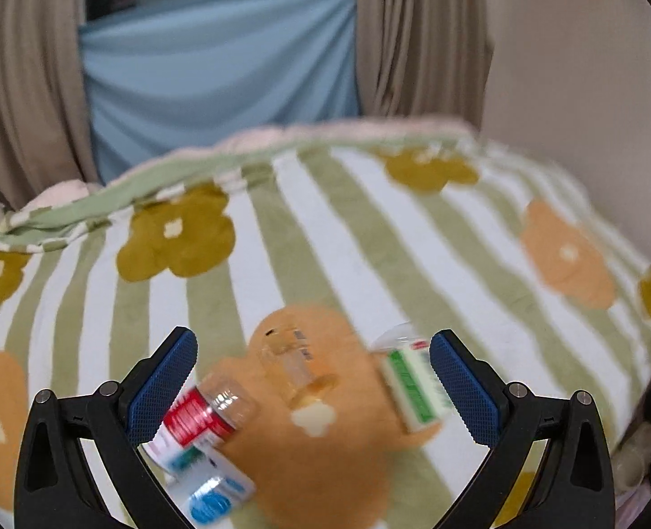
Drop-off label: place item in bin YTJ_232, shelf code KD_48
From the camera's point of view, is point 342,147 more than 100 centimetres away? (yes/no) No
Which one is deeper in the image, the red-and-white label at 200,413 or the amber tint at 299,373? The amber tint
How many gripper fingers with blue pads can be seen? Two gripper fingers with blue pads can be seen.
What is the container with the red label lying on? It is lying on a striped blanket with a flower pattern.
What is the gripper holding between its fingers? The gripper isn't holding anything; its fingers are open.
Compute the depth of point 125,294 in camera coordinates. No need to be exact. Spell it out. Forty-one centimetres
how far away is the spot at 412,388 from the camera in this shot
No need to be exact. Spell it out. Twenty-five centimetres
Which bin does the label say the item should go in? Bin YTJ_232
